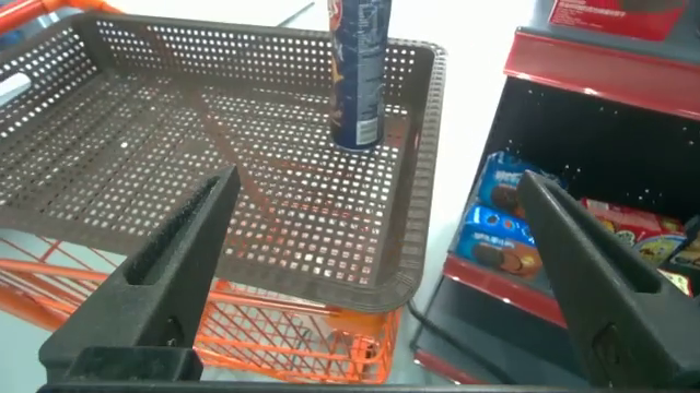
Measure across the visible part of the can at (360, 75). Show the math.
True span: about 4.9 cm
Edges: (331, 75), (383, 75)
Span in the image = 383 - 331 = 52 px
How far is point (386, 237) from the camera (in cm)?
33.5
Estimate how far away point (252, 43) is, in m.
0.472
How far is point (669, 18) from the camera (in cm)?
29.5
